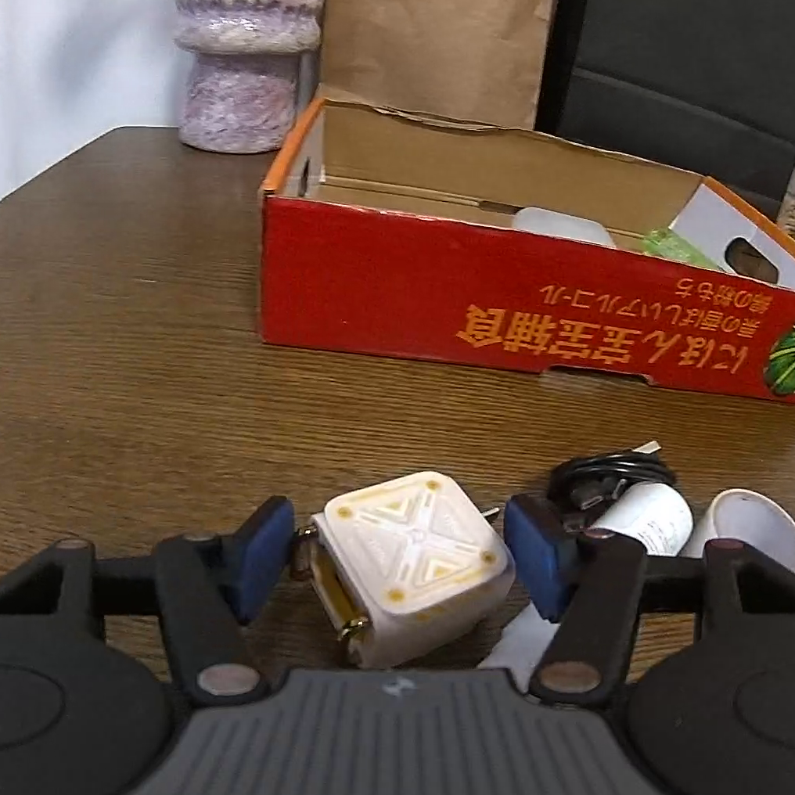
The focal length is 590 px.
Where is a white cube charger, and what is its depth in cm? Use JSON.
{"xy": [412, 538], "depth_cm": 13.8}
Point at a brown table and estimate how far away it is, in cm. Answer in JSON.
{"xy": [91, 390], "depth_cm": 21.3}
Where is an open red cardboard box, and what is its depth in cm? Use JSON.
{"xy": [561, 329], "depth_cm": 25.3}
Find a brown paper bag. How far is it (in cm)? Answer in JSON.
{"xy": [436, 6], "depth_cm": 44.6}
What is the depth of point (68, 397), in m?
0.21
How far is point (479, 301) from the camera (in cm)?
24.3
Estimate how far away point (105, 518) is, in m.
0.17
